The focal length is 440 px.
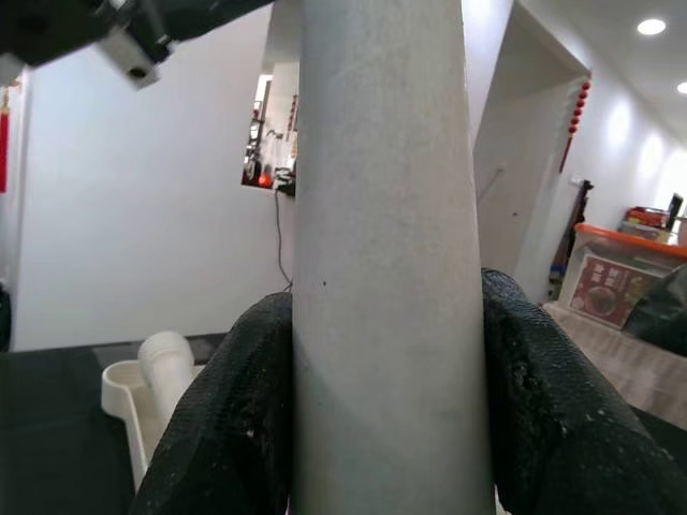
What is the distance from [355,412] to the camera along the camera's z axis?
0.228ft

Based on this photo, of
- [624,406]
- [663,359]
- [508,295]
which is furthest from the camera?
[663,359]

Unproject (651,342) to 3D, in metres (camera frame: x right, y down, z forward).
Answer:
(0.800, 0.233, 1.127)

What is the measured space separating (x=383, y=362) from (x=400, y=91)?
0.146 ft

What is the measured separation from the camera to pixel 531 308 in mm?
74

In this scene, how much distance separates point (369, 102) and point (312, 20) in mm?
22

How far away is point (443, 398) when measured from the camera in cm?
6.9

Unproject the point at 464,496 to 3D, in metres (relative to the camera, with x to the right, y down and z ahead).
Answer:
(0.019, 0.038, 0.067)

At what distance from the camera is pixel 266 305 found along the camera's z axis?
0.084 metres

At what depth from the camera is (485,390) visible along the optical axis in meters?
0.074

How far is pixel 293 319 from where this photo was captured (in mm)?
79

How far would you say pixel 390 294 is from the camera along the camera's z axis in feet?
0.229

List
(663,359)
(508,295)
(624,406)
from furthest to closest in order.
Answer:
(663,359) → (508,295) → (624,406)

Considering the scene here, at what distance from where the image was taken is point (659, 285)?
1122 mm

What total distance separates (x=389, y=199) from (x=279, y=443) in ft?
0.139

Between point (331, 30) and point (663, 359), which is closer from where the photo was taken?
point (331, 30)

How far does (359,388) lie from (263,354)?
1.6 centimetres

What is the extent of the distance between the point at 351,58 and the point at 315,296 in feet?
0.136

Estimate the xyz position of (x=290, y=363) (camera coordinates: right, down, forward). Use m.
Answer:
(-0.009, 0.020, 0.078)

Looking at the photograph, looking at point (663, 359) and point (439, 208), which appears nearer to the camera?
point (439, 208)

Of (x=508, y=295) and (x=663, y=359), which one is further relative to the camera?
(x=663, y=359)

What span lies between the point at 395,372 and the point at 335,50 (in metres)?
0.056

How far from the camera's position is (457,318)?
7.2 centimetres
